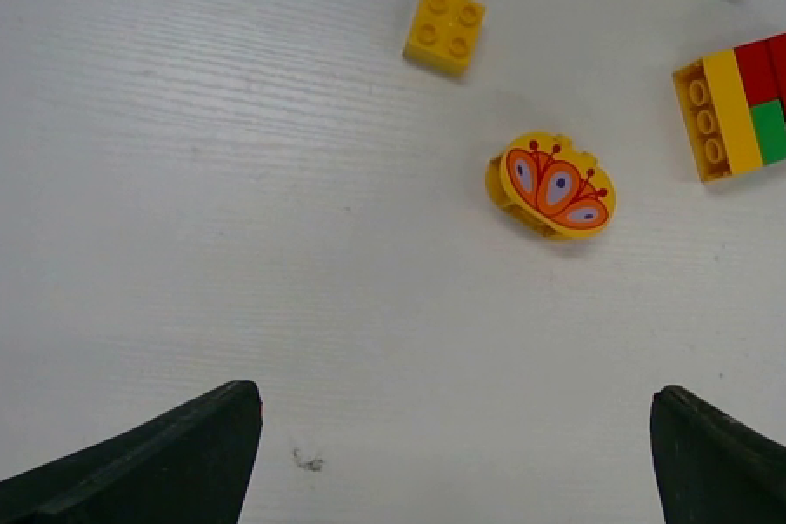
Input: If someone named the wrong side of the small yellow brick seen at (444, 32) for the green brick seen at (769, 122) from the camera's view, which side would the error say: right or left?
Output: left
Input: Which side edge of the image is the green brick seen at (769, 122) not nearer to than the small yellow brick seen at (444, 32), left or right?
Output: left
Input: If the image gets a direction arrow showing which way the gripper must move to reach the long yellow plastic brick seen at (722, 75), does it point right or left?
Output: right
